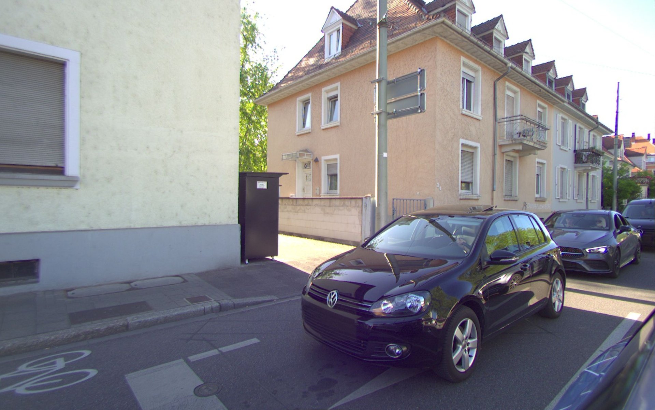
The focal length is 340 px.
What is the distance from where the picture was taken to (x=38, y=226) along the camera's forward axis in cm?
513

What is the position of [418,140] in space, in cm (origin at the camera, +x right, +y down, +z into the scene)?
(357, -218, 1267)

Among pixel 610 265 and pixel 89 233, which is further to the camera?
pixel 610 265

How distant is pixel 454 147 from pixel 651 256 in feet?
21.3

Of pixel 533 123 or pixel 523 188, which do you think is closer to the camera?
pixel 533 123

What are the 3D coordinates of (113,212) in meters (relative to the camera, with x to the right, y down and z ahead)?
(-3.56, 0.18, 5.76)

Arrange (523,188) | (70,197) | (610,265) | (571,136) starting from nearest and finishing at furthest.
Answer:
(70,197), (610,265), (523,188), (571,136)

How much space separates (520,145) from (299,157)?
1066cm

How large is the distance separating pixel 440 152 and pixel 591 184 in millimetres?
20902

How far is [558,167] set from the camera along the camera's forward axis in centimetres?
2084

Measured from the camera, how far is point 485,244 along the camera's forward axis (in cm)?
417

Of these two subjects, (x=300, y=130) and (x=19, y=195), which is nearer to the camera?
(x=19, y=195)

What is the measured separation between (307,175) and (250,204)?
1112 cm

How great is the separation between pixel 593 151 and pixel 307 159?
1977cm

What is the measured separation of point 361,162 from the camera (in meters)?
14.9

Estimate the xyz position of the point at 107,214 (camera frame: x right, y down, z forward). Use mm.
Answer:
(-3636, 219, 5703)

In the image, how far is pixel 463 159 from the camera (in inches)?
535

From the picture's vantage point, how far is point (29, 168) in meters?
5.19

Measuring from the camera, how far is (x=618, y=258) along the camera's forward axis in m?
7.09

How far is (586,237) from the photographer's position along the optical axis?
7.21 metres

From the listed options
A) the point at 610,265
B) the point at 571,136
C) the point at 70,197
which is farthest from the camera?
the point at 571,136

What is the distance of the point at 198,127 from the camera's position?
21.9ft

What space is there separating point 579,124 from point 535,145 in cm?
1061
